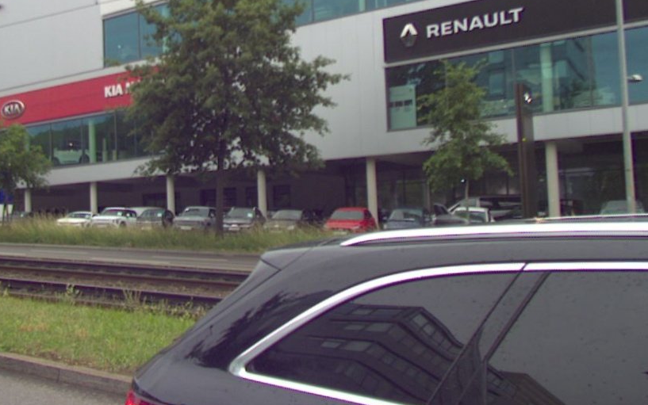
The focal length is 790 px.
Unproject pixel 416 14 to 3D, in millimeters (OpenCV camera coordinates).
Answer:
(3951, -8202, 36935)

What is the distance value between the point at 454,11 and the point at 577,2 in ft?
15.8

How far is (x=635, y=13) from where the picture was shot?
33.2 metres

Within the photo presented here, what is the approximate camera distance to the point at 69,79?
154 ft

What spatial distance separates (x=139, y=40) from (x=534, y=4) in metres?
16.3

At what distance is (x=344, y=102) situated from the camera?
38.6 m

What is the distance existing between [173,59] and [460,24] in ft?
44.8

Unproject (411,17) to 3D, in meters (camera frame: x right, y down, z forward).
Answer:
(3.75, -8.10, 37.00)

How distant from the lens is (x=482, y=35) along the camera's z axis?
35.6 metres

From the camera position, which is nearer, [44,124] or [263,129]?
[263,129]

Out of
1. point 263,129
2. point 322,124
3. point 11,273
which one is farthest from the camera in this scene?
point 322,124

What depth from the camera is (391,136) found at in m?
37.5

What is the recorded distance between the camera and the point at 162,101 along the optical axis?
2810cm

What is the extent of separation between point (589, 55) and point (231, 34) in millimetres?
14228

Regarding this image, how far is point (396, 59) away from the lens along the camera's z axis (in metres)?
37.4

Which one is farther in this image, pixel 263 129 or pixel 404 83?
pixel 404 83

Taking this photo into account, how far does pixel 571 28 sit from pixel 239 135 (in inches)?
574

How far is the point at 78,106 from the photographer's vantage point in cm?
4646

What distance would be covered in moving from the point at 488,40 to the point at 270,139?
1118 cm

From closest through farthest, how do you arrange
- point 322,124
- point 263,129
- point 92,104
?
point 263,129 → point 322,124 → point 92,104

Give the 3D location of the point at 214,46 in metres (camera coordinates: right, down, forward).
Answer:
(-3.74, -5.19, 26.79)

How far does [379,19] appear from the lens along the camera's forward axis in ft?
124
